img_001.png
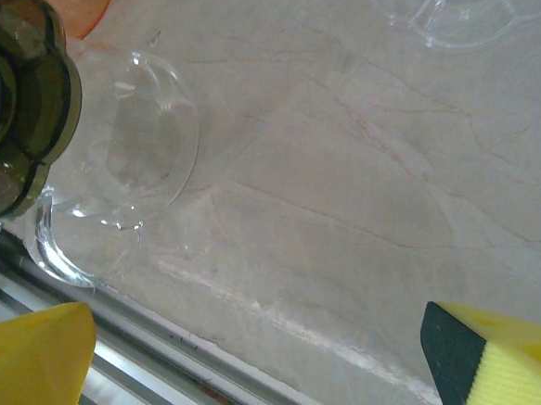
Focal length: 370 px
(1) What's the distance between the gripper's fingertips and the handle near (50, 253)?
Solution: Approx. 22.3 cm
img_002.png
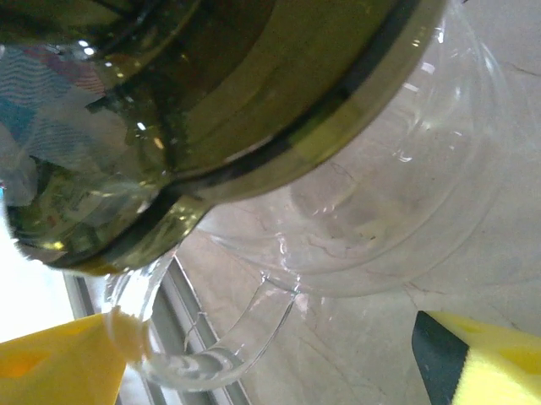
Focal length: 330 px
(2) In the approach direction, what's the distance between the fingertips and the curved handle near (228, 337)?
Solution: Approx. 3.6 cm
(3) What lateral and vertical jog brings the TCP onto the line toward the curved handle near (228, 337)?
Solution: Left by 1.8 cm, down by 4.4 cm
